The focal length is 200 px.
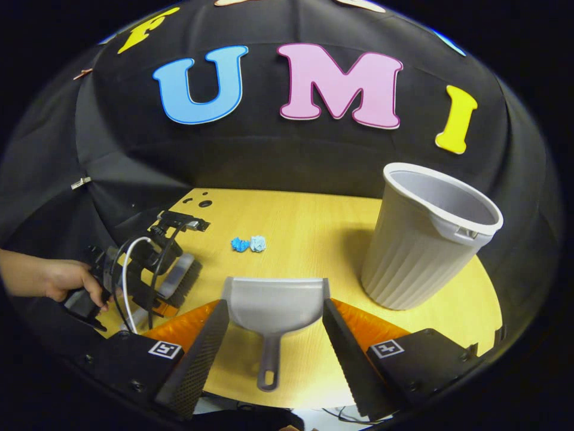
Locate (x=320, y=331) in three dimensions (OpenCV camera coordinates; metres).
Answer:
(0.063, 0.227, 0.271)

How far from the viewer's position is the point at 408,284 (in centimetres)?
23.8

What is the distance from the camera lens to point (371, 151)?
0.545 metres

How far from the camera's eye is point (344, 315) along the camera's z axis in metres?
0.112

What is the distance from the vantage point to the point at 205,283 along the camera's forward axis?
0.363 metres

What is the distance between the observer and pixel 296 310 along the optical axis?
30.8 centimetres

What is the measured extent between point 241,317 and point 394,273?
27.4cm

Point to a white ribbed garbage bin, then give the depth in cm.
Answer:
(430, 233), 17.8 cm

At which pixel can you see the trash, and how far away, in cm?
[259, 243], 44.9 cm

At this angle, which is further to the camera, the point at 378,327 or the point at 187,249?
the point at 187,249

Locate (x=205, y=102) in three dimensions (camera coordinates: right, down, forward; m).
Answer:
(-0.242, -0.401, 0.454)

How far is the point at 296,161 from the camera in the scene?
0.609 meters

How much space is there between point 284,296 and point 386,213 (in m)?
0.247

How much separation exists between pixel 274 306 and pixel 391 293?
8.43 inches

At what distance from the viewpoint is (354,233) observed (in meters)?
0.520

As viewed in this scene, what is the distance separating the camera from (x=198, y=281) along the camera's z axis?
366 millimetres

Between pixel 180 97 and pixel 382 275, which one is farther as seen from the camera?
pixel 180 97

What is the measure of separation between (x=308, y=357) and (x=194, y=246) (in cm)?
40.6

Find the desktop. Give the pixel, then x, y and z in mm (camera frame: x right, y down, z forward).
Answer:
(307, 233), at (57, 57, 522)

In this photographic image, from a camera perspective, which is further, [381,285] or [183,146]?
[183,146]

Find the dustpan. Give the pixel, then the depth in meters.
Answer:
[274, 302], 0.324 meters
